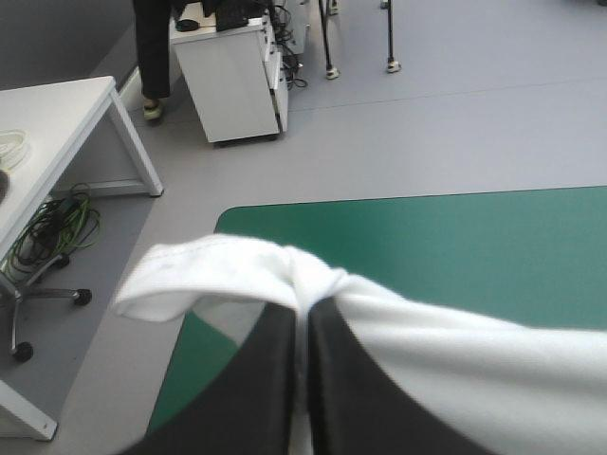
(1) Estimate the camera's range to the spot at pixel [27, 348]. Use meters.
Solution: Approx. 1.777 m.
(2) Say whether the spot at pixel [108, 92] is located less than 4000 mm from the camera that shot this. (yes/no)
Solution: Yes.
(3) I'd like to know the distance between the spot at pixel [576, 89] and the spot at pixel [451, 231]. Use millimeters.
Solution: Approx. 2185 mm.
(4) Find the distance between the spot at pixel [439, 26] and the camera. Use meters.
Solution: Approx. 3.278 m.
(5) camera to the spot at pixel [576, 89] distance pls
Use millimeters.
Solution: Approx. 2450 mm.
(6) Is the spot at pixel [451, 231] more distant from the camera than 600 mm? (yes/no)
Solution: Yes.
